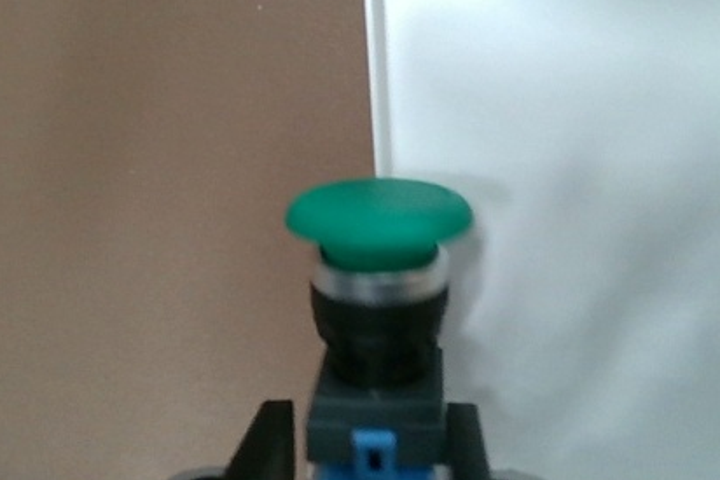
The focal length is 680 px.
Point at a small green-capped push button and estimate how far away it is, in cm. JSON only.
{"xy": [367, 222], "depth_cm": 13.0}
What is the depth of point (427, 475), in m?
0.135
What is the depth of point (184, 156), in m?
0.272
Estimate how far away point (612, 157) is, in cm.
17.2
